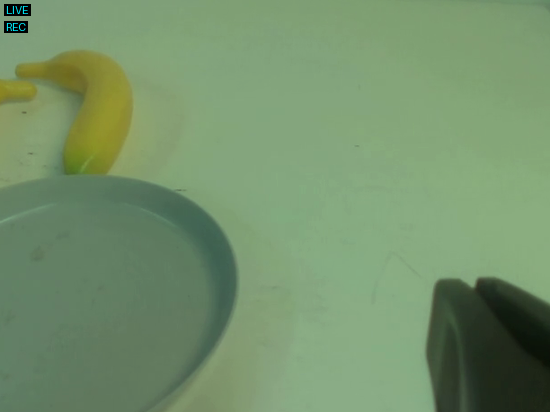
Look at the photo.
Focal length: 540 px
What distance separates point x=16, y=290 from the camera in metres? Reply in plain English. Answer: The estimated depth of point x=16, y=290 from the camera is 0.313 m.
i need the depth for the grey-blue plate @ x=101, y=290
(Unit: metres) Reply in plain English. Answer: Relative to the camera, the grey-blue plate @ x=101, y=290 sits at a depth of 0.316 m.
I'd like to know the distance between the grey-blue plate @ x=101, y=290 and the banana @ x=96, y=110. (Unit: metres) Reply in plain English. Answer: The banana @ x=96, y=110 lies at a distance from the grey-blue plate @ x=101, y=290 of about 0.149 m.
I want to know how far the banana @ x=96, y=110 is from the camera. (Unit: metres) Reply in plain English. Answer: The banana @ x=96, y=110 has a depth from the camera of 0.401 m.
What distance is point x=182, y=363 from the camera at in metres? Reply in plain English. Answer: In camera coordinates, point x=182, y=363 has a depth of 0.280 m.
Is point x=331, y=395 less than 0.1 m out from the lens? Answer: no
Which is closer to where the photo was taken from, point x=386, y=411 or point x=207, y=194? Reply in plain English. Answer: Of point x=386, y=411 and point x=207, y=194, the camera is closer to point x=386, y=411.
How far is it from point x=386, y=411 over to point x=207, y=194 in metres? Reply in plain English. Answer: Straight-line distance, point x=386, y=411 to point x=207, y=194: 0.197 m.
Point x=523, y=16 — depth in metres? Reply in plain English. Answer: Along the camera's viewing axis, point x=523, y=16 is 0.721 m out.
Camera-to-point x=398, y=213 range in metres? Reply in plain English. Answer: The z-distance from the camera to point x=398, y=213 is 0.397 m.
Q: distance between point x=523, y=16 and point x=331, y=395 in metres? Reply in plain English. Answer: A straight line from point x=523, y=16 to point x=331, y=395 would be 0.631 m long.
